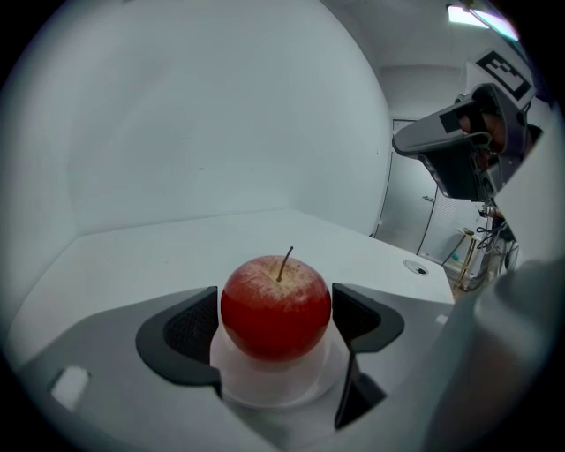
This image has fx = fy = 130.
sensor-to-spot at [372, 203] distance (millimeters) = 1564
Euclidean the spot at [213, 129]–the apple @ [276, 305] (millimeters) = 470
